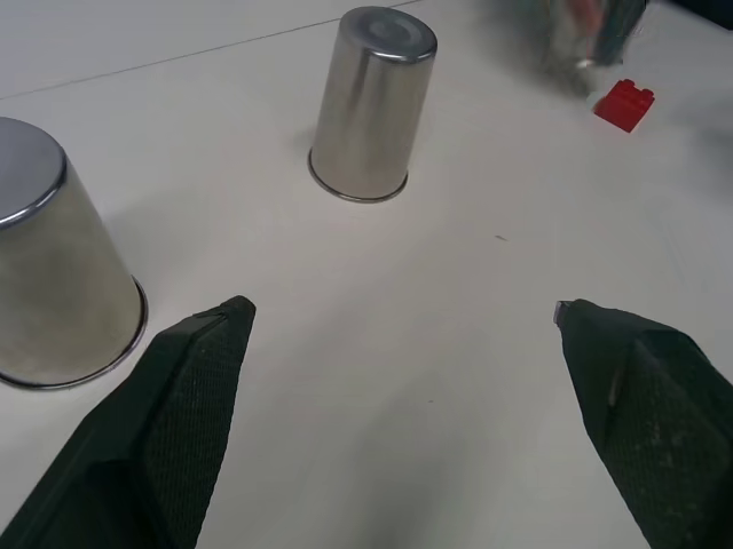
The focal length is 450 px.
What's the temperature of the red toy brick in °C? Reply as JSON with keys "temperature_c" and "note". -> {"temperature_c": null, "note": "can't tell from a photo"}
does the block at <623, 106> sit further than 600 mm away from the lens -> no
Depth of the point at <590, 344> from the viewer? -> 85 mm
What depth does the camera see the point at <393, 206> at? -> 258 mm
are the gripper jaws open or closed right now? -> The gripper jaws are open.
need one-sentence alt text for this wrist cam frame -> Two shiny metal cups and a red toy brick sit on a white surface in front of a dark two-fingered gripper.
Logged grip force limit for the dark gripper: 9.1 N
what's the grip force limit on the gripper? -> 9.1 N
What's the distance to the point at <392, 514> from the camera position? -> 159 mm
